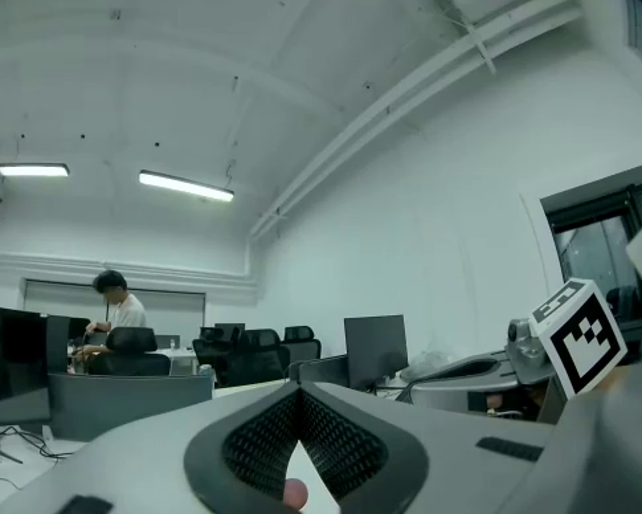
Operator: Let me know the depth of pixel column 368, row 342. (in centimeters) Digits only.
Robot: 102.5
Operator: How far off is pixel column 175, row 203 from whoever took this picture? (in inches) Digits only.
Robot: 118.9
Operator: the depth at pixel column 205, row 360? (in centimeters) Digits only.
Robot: 195.4
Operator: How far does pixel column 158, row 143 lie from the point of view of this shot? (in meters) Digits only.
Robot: 1.994
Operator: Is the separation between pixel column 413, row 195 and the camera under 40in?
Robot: no
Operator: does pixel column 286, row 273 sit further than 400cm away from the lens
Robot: no
